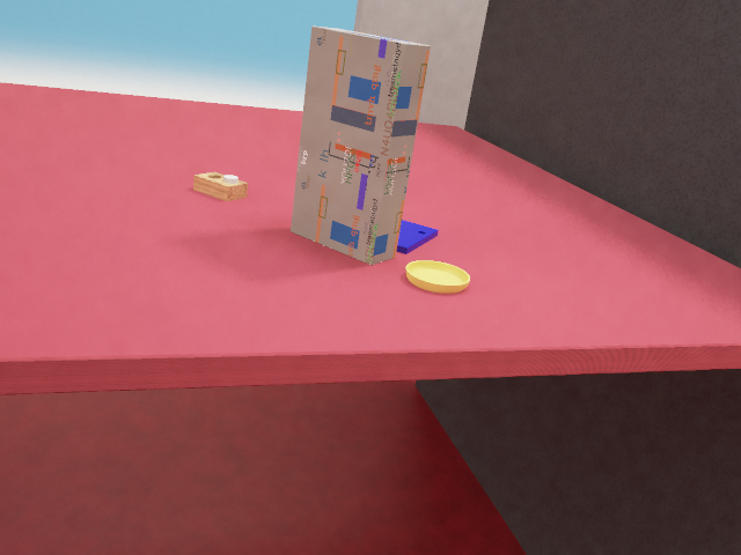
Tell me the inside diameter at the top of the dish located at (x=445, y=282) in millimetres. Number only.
65
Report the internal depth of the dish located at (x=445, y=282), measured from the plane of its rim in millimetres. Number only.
8
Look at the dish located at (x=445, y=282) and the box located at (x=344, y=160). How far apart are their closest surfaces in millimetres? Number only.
33
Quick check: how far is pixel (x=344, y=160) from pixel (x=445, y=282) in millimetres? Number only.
169
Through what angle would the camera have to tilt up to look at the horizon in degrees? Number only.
22
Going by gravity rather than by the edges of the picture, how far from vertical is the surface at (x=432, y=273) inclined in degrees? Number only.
88
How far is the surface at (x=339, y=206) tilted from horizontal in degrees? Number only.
90
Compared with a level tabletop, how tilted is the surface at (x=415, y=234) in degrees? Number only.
1
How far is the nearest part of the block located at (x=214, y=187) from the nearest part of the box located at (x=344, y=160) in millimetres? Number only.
125
